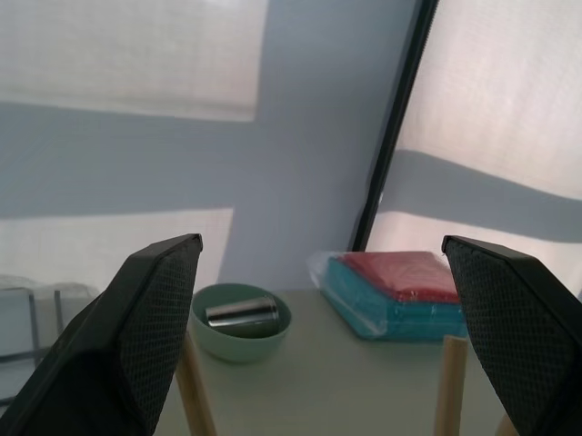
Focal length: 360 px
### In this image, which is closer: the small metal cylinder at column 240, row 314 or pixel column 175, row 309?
Pixel column 175, row 309.

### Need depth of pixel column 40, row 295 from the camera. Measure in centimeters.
48.3 centimeters.

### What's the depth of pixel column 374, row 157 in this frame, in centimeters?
90.3 centimeters.

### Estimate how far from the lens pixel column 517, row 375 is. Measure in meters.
0.071 meters.

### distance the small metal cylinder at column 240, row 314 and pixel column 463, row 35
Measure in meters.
0.811 meters.

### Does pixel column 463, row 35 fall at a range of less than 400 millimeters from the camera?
No.

